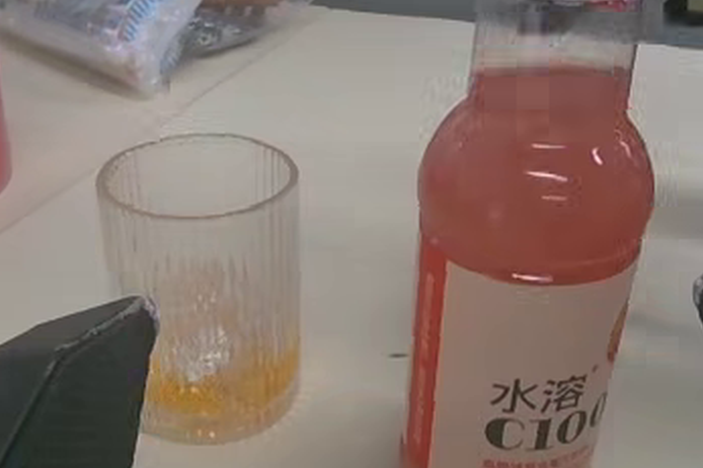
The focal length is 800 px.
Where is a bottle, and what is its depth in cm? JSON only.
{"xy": [537, 183], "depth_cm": 19.8}
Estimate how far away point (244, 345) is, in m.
0.275
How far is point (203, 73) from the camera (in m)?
0.623
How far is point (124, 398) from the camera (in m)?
0.088
